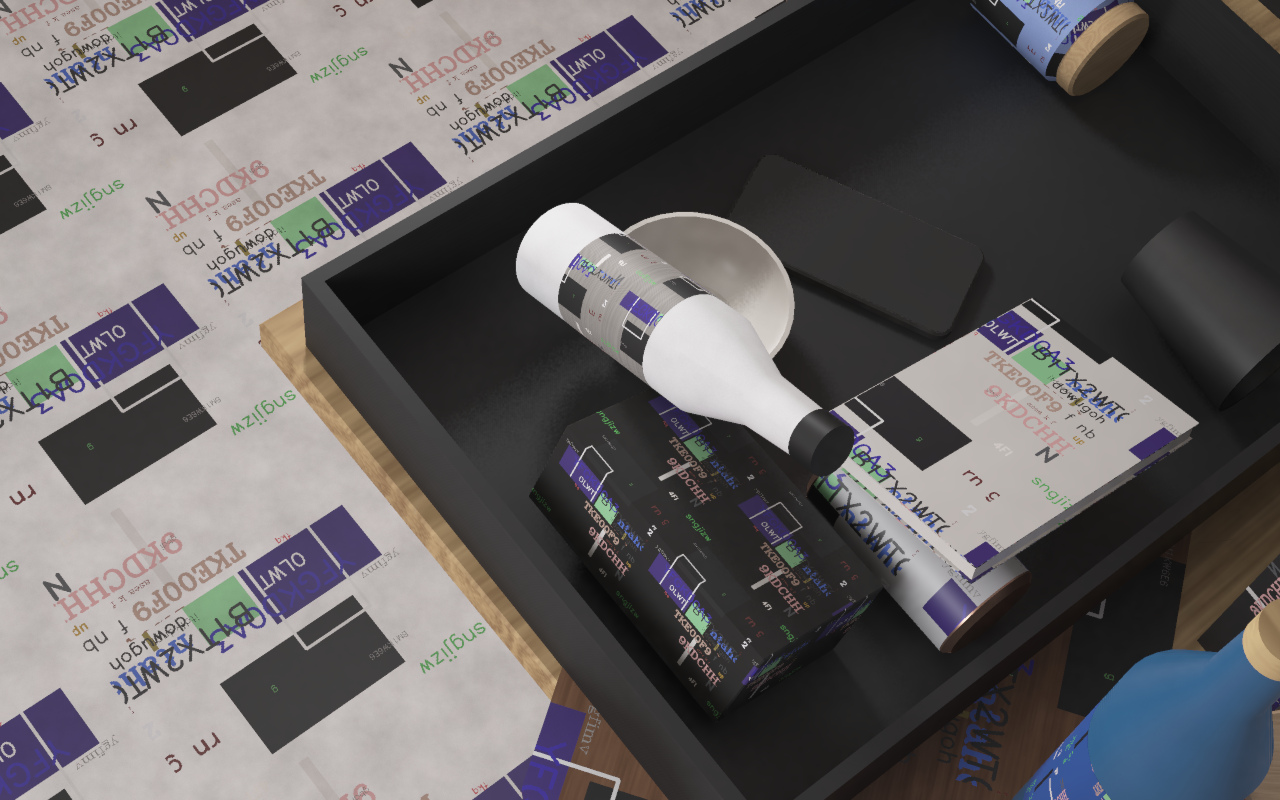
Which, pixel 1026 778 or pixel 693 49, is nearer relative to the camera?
pixel 1026 778

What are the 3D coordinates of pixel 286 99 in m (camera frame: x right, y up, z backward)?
(-0.429, 0.365, -2.395)

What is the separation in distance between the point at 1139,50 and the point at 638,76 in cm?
119.7

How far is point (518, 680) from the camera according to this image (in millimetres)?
2069

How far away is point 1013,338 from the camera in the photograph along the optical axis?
3.742ft

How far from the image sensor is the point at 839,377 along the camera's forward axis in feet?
3.89

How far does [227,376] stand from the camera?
2203mm

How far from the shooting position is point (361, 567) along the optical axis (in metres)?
2.11

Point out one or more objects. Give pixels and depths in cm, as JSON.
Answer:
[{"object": "bottle", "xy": [672, 333], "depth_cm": 103.4}, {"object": "book", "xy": [1005, 437], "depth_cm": 108.2}]

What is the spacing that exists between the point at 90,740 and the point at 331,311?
41.59 inches

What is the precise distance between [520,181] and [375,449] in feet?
0.59

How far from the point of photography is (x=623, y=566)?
104.8 cm

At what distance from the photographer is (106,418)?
216.2 cm

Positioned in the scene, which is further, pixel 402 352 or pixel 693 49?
pixel 693 49

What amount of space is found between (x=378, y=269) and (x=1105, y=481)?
1.385 feet

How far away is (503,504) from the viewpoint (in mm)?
1040

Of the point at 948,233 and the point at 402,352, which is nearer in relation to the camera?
the point at 402,352

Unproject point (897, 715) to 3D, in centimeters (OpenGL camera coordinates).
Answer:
(14.2, -17.4, -108.5)
